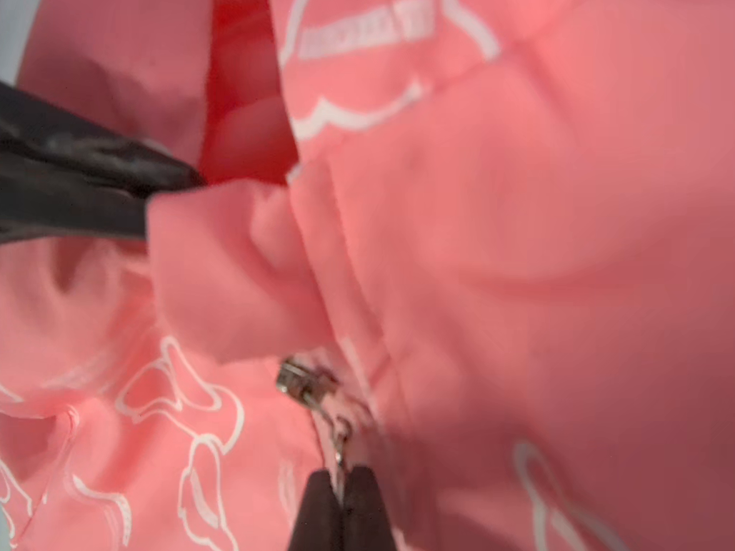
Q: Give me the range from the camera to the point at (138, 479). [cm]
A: About 15.8 centimetres.
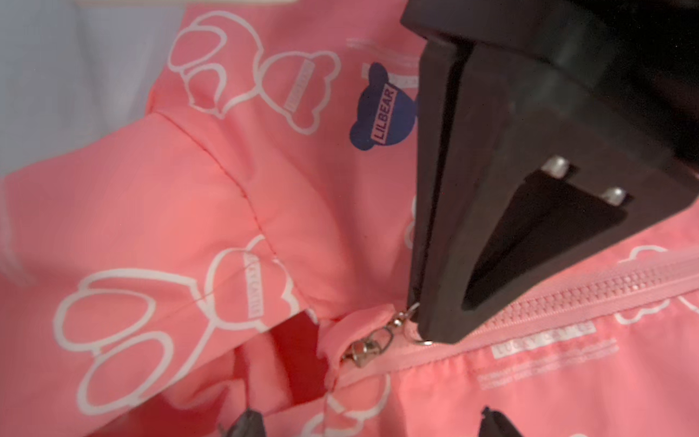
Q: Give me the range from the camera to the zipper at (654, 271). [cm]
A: About 13.2 centimetres.
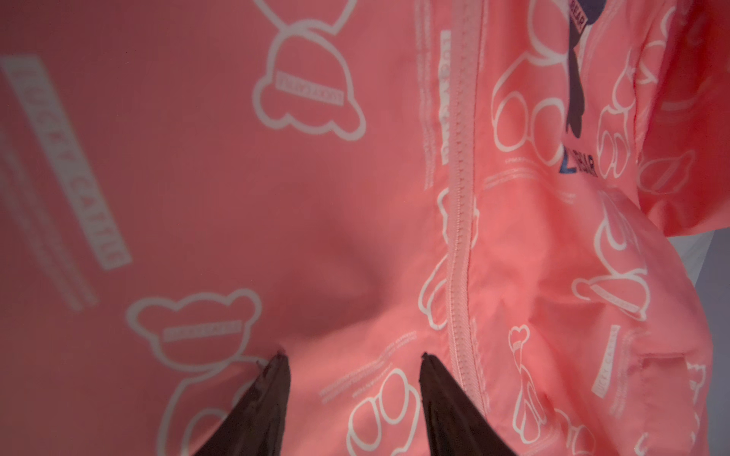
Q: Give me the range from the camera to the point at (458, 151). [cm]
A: About 10.8 centimetres.
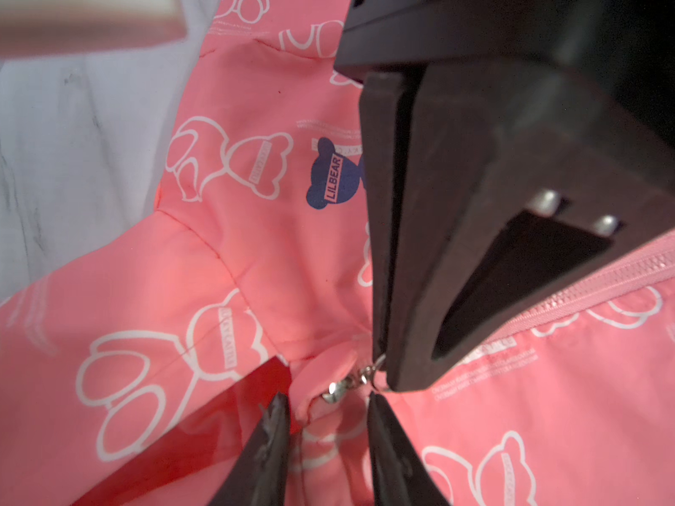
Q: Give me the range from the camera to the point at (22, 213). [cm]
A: About 16.9 centimetres.
